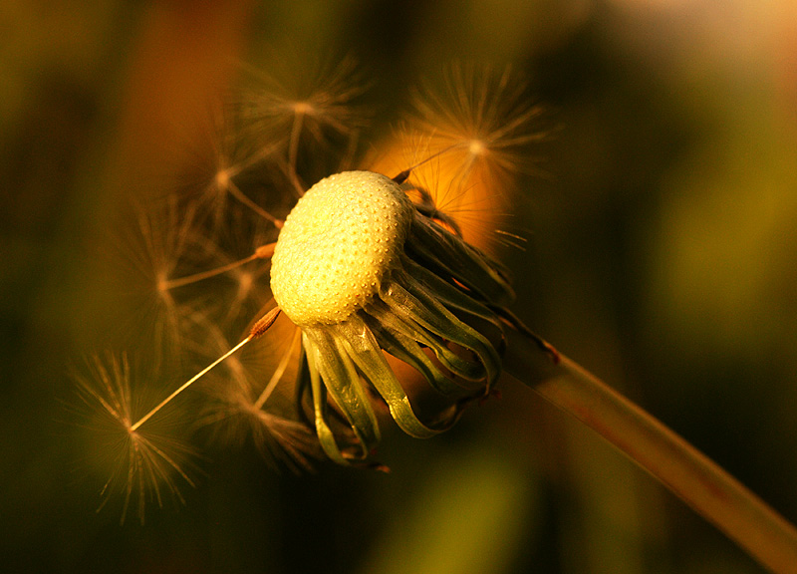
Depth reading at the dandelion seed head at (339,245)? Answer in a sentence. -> Measured from the camera, the dandelion seed head at (339,245) is 5.3 centimeters away.
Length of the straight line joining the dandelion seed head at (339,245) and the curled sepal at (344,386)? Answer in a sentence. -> The vector from the dandelion seed head at (339,245) to the curled sepal at (344,386) has a length of 1.1 centimeters.
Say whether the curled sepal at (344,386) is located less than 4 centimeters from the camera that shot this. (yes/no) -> No
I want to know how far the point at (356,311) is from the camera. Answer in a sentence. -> The scene depth at the point at (356,311) is 5.4 centimeters.
